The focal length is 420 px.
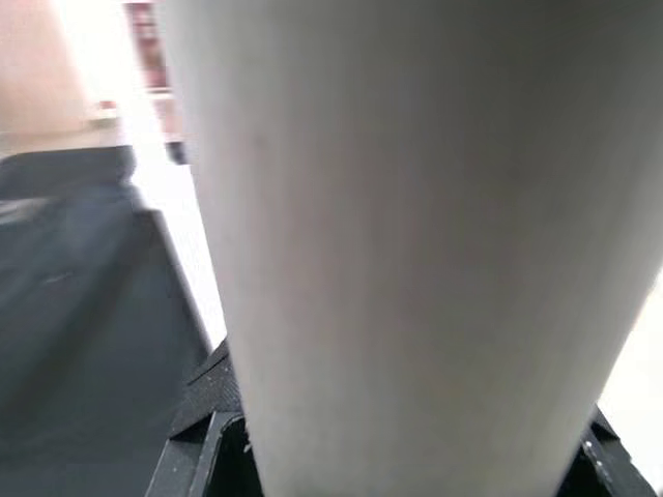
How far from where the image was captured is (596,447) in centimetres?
6.6

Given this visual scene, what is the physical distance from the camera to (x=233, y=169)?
0.052 meters

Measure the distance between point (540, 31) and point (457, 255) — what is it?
0.025 metres

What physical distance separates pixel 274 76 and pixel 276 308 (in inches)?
1.12

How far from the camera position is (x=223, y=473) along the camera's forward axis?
0.200 feet

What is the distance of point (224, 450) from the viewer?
6.3cm

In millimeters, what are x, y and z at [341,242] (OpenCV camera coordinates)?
(1, 0, 49)

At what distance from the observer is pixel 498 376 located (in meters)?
0.054

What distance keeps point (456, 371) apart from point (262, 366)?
27mm

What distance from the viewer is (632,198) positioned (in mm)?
49

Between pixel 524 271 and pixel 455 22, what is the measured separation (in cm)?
2.9

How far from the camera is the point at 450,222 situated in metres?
0.048

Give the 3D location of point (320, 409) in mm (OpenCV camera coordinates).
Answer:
(-2, 24, 60)

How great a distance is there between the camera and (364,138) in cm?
4.6

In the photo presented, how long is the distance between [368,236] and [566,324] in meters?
0.028

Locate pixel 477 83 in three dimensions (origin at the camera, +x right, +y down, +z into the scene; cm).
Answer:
(1.5, -1.7, 4.4)

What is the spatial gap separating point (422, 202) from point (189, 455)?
5.0cm

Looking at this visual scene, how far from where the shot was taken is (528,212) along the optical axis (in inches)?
1.88
